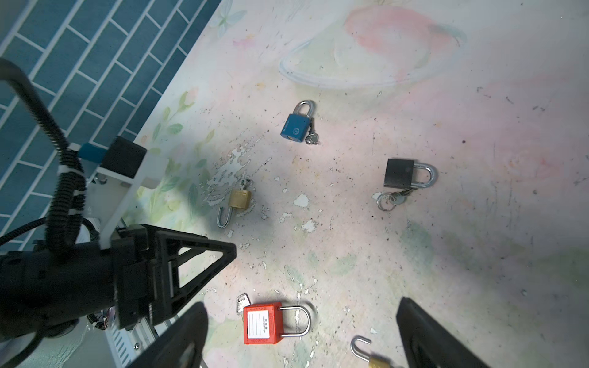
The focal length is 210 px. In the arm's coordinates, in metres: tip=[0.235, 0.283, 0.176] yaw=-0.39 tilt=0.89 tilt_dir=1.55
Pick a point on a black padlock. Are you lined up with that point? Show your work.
Black padlock: at (399, 178)
Where the gripper would land if lowered vertically: (355, 287)
Error right in the picture ≈ 0.061 m
Error up in the picture ≈ 0.109 m
Picture right, in the arm's axes = (cos(yaw), sin(yaw)) = (cos(-0.39), sin(-0.39)) = (0.925, -0.380)
Picture up, in the arm's axes = (-sin(yaw), cos(yaw)) = (0.380, 0.925)
Move = error right * picture right + error up * picture up = 0.061 * (0.925, -0.380) + 0.109 * (0.380, 0.925) = (0.098, 0.078) m
New position = tip + move = (0.235, 0.283) + (0.098, 0.078) = (0.333, 0.361) m
Distance to move = sqrt(0.098^2 + 0.078^2) = 0.125 m
Lined up (within 0.02 m)? 0.125 >= 0.02, so no
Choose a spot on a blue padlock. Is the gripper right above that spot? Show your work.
Blue padlock: at (295, 127)
Where the gripper would land if lowered vertically: (355, 287)
Error right in the picture ≈ -0.065 m
Error up in the picture ≈ 0.207 m
Picture right, in the arm's axes = (cos(yaw), sin(yaw)) = (cos(-0.39), sin(-0.39)) = (0.925, -0.380)
Picture up, in the arm's axes = (-sin(yaw), cos(yaw)) = (0.380, 0.925)
Move = error right * picture right + error up * picture up = -0.065 * (0.925, -0.380) + 0.207 * (0.380, 0.925) = (0.019, 0.216) m
New position = tip + move = (0.235, 0.283) + (0.019, 0.216) = (0.254, 0.499) m
Distance to move = sqrt(0.019^2 + 0.216^2) = 0.217 m
Lined up (within 0.02 m)? 0.217 >= 0.02, so no
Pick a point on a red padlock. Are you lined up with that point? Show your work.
Red padlock: at (261, 323)
Where the gripper would land if lowered vertically: (355, 287)
Error right in the picture ≈ -0.110 m
Error up in the picture ≈ -0.039 m
Picture right, in the arm's axes = (cos(yaw), sin(yaw)) = (cos(-0.39), sin(-0.39)) = (0.925, -0.380)
Picture up, in the arm's axes = (-sin(yaw), cos(yaw)) = (0.380, 0.925)
Move = error right * picture right + error up * picture up = -0.110 * (0.925, -0.380) + (-0.039) * (0.380, 0.925) = (-0.117, 0.006) m
New position = tip + move = (0.235, 0.283) + (-0.117, 0.006) = (0.118, 0.289) m
Distance to move = sqrt((-0.117)^2 + 0.006^2) = 0.117 m
Lined up (within 0.02 m)? 0.117 >= 0.02, so no
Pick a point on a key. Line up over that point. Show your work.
Key: at (241, 302)
Where the gripper would land if lowered vertically: (355, 287)
Error right in the picture ≈ -0.156 m
Error up in the picture ≈ -0.021 m
Picture right, in the arm's axes = (cos(yaw), sin(yaw)) = (cos(-0.39), sin(-0.39)) = (0.925, -0.380)
Picture up, in the arm's axes = (-sin(yaw), cos(yaw)) = (0.380, 0.925)
Move = error right * picture right + error up * picture up = -0.156 * (0.925, -0.380) + (-0.021) * (0.380, 0.925) = (-0.152, 0.040) m
New position = tip + move = (0.235, 0.283) + (-0.152, 0.040) = (0.083, 0.323) m
Distance to move = sqrt((-0.152)^2 + 0.040^2) = 0.157 m
Lined up before moving (within 0.02 m)? 0.157 >= 0.02, so no
